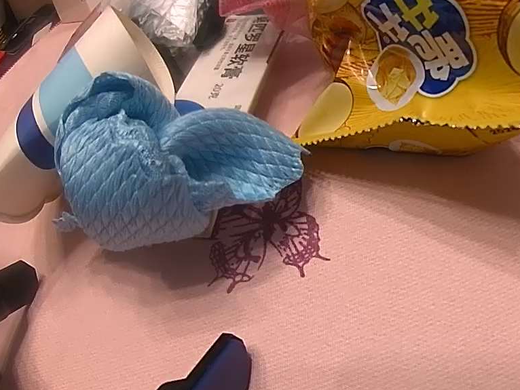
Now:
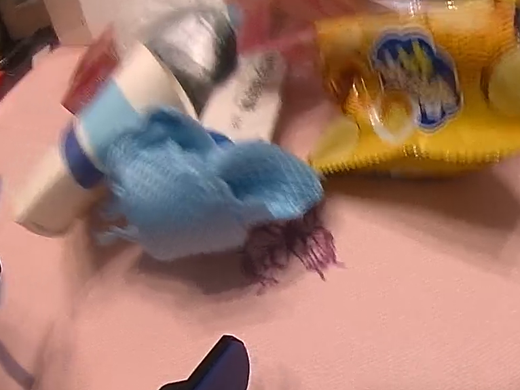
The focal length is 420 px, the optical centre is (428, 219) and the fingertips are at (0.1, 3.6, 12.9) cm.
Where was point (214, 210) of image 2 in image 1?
[161, 191]
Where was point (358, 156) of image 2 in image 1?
[349, 127]
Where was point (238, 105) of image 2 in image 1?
[220, 73]
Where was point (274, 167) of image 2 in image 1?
[245, 140]
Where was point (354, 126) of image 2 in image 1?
[348, 93]
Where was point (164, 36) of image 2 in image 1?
[145, 1]
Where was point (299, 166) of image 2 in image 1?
[275, 139]
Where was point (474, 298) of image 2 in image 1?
[485, 305]
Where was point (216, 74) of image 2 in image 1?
[198, 40]
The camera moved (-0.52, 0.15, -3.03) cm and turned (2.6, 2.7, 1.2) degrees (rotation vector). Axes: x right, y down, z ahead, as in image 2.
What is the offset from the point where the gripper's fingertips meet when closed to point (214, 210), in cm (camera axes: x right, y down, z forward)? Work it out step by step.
In image 1: (161, 191)
Lens distortion: too large to triangulate
Estimated depth: about 11.8 cm
Right of the camera: about -6.6 cm
Down from the camera: about -0.3 cm
Offset = (right, down, depth) - fingertips = (-6.6, -0.3, 11.8) - (0.1, 3.6, 12.9) = (-6.7, -3.9, -1.1) cm
If I closed now, would that point be between the fingertips? no
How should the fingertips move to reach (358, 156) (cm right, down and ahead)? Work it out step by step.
In image 1: (349, 127)
Lens distortion: small
Corrected for the turn = (349, 127) rotated by (-2.6, -2.7, -1.2) degrees = (327, 148)
Shift in x = 327 - 358 = -31 px
Pixels from centre = 327 - 428 = -101 px
Depth = (focal length * move right - pixels from centre * move ahead) / shift = (420 * (-0.52) - (-101) * (-3.03)) / (-31) = (-218.4 - 306.03) / (-31) = -524.43 / (-31) = 16.9 cm
Right of the camera = (x - centre x) * depth / focal length = (358 - 428) * 16.9 / 420 = -2.8 cm
Down from the camera = (y - centre y) * depth / focal length = (156 - 219) * 16.9 / 420 = -2.5 cm
Offset = (right, down, depth) - fingertips = (-2.8, -2.5, 16.9) - (0.1, 3.6, 12.9) = (-2.9, -6.1, 4.0) cm
If I closed now, would that point be between the fingertips? no
